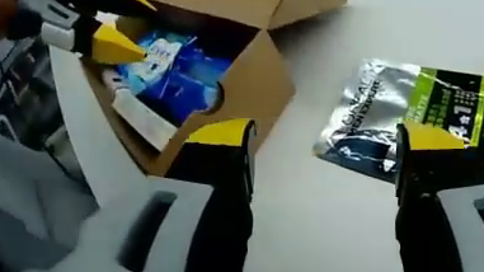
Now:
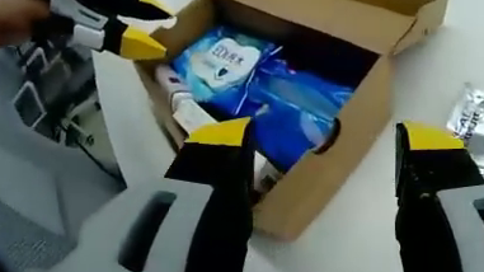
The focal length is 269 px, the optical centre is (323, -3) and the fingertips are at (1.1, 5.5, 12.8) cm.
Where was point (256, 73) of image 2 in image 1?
[175, 61]
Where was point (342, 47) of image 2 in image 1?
[237, 29]
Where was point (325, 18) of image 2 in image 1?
[232, 8]
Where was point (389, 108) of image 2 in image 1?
[291, 82]
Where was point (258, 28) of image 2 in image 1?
[181, 25]
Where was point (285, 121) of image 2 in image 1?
[194, 97]
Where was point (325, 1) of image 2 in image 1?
out of view
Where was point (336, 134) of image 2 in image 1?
[221, 97]
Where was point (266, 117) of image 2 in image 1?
[181, 96]
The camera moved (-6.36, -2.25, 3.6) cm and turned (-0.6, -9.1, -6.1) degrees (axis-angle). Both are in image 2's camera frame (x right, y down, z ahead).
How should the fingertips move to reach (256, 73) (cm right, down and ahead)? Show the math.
Same point in image 1: (175, 61)
Lens distortion: too large to triangulate
Depth ≈ 26.2 cm
Right of the camera ≈ -6.9 cm
Down from the camera ≈ 7.8 cm
Offset = (right, down, depth) − fingertips = (-6.9, 7.8, 26.2) − (1.1, 5.5, 12.8) = (-8.0, 2.3, 13.4) cm
Is that point where the fingertips would close? no
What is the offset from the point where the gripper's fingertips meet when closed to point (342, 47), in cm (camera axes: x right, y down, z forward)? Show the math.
Same point in image 1: (237, 29)
Lens distortion: too large to triangulate
Depth ≈ 22.4 cm
Right of the camera = (x − centre x) × depth / focal length = (342 − 323) × 22.4 / 269 = 1.6 cm
Down from the camera = (y − centre y) × depth / focal length = (47 − (-3)) × 22.4 / 269 = 4.2 cm
Offset = (right, down, depth) − fingertips = (1.6, 4.2, 22.4) − (1.1, 5.5, 12.8) = (0.5, -1.3, 9.6) cm
Is that point where the fingertips would close? no
